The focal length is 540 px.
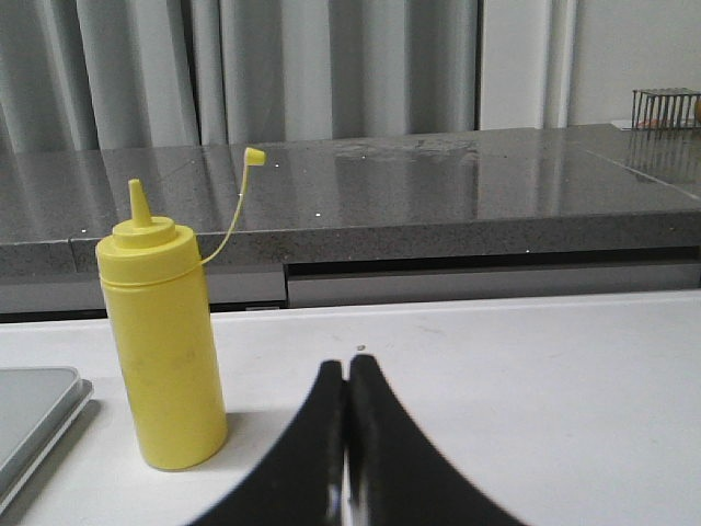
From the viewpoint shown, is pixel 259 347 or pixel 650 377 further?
pixel 259 347

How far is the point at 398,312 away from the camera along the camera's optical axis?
1.914 feet

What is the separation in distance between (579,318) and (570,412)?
0.159 m

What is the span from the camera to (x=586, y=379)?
17.80 inches

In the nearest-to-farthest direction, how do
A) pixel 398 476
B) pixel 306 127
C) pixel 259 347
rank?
1. pixel 398 476
2. pixel 259 347
3. pixel 306 127

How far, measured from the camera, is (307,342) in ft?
1.759

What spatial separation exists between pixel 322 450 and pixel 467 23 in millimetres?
1147

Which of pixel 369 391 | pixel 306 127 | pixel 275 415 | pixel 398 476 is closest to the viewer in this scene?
pixel 398 476

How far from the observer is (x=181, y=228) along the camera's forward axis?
1.184 feet

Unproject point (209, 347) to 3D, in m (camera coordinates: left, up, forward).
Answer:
(0.095, -0.067, 0.373)

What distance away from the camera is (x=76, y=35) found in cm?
110.8

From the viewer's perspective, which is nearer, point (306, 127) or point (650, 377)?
point (650, 377)

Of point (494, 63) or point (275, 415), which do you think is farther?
point (494, 63)

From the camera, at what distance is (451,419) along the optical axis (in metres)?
0.415

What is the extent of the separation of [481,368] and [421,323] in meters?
0.096

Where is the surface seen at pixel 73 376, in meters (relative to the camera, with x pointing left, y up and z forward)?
(0.220, -0.101, 0.439)

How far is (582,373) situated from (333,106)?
0.824 m

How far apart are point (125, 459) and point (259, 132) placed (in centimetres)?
88.2

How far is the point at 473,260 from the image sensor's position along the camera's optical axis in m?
0.608

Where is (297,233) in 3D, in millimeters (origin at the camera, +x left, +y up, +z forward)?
(53, 18, 572)

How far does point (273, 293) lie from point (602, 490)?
383 millimetres

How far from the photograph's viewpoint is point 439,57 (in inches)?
44.96

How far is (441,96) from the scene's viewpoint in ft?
3.830
